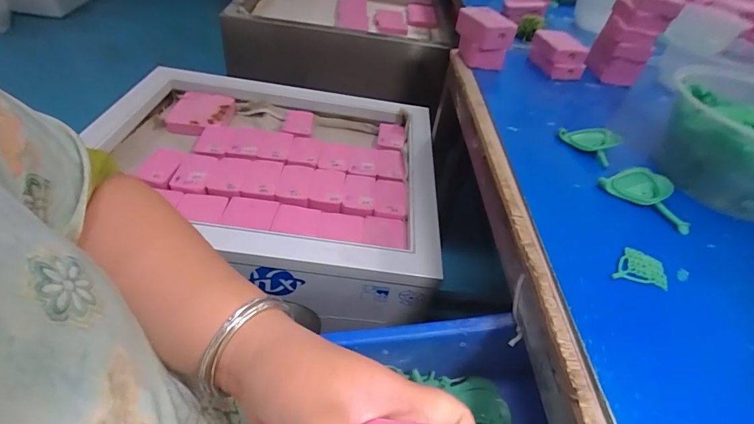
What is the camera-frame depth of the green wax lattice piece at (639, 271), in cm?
27.0
